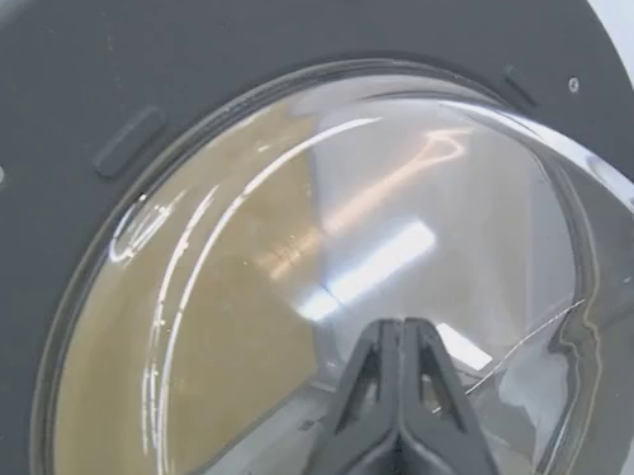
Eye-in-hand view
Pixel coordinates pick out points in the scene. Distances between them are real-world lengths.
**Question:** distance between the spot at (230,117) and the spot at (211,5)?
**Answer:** Around 3.5 centimeters

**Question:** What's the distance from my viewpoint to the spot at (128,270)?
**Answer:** Around 20.1 centimeters

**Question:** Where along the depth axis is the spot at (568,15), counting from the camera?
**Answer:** Around 30.2 centimeters

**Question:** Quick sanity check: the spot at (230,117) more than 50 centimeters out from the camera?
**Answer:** No

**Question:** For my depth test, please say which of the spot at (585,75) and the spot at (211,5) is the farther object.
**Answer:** The spot at (585,75)

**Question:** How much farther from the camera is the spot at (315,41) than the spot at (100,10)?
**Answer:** Around 3.3 centimeters

